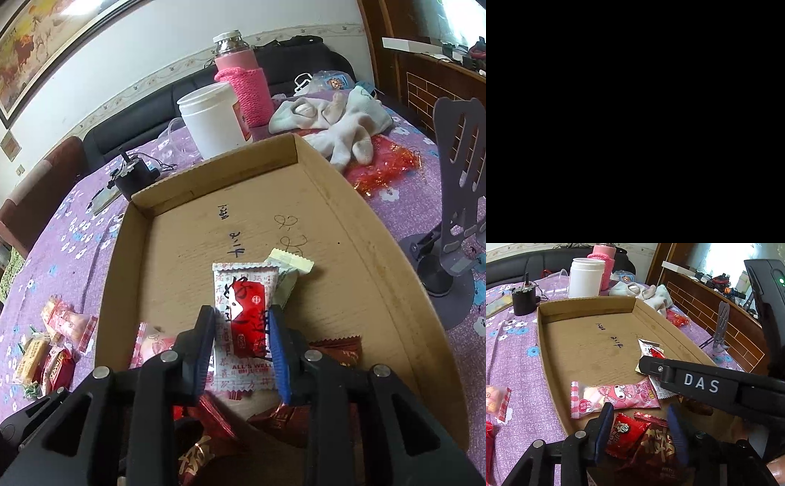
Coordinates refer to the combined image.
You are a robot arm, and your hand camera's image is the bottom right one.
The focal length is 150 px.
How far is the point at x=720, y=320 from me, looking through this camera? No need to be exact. It's roughly 0.20 m from the lens.
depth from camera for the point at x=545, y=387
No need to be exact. The point at x=545, y=387 sits about 0.14 m away.
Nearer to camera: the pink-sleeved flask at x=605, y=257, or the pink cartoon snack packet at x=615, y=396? That's the pink cartoon snack packet.
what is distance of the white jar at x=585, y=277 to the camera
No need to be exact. That's 0.28 m.
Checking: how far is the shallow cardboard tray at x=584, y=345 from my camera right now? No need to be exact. Roughly 0.20 m.
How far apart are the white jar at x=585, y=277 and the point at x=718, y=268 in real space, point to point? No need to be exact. Somewhere around 1.16 m.
